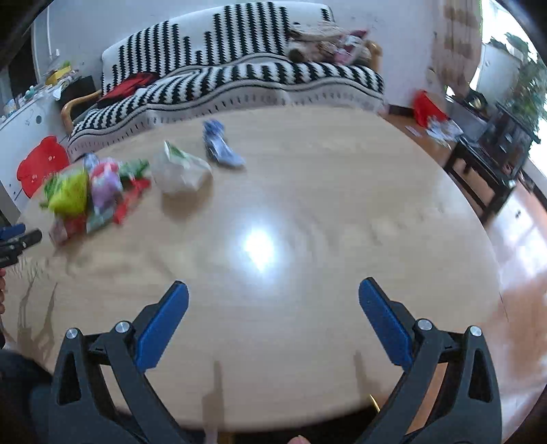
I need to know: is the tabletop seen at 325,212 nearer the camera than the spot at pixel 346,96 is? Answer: Yes.
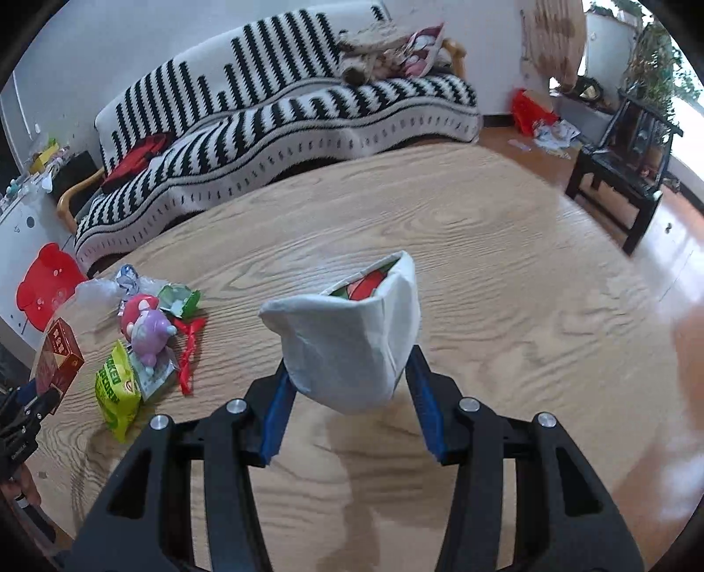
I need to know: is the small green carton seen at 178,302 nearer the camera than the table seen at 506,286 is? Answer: No.
